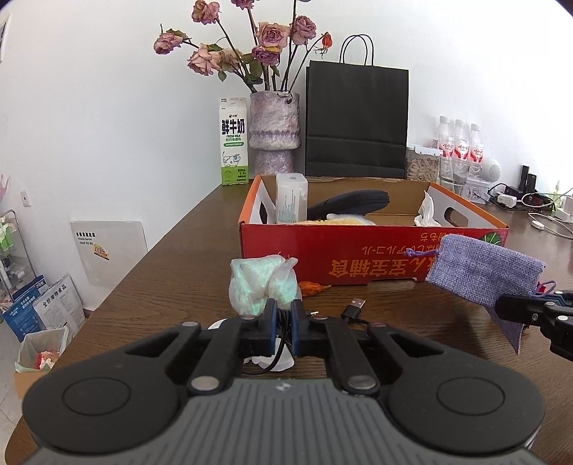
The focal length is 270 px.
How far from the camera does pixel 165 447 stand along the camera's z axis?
0.115 ft

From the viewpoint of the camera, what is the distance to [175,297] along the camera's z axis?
26.0 centimetres

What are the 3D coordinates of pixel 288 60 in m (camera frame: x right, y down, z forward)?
(0.009, -0.411, 0.519)

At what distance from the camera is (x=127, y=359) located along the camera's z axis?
0.062m

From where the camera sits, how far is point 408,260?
0.868 feet

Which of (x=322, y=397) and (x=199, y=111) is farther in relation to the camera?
(x=199, y=111)

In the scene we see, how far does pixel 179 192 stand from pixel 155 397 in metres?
0.859

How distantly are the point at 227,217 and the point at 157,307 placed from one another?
255mm

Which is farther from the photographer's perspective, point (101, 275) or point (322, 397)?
point (101, 275)

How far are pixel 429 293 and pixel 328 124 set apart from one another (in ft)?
1.602

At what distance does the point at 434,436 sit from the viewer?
0.036m

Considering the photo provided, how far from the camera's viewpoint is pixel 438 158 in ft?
1.999

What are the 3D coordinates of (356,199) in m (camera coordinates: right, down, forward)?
(0.092, -0.051, 0.330)

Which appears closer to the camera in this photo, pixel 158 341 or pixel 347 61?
pixel 158 341

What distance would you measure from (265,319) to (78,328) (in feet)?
4.847

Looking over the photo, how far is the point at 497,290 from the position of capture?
15.0 cm

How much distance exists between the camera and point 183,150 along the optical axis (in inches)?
30.11
